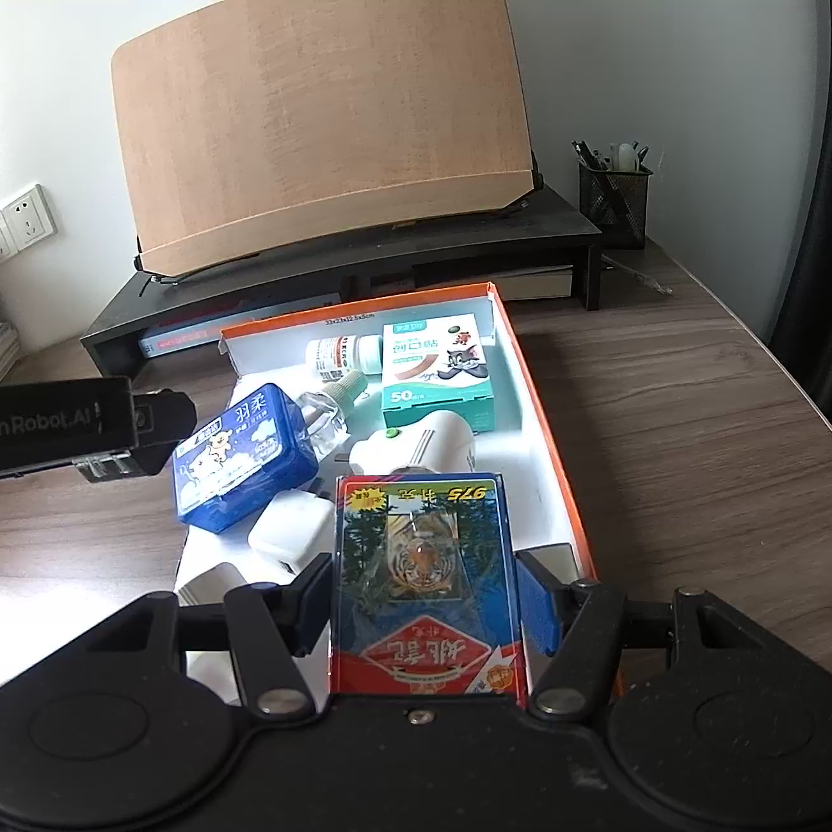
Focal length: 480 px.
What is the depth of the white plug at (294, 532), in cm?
25.8
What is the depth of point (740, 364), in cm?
32.6
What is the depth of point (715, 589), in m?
0.210
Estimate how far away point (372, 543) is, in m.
0.136
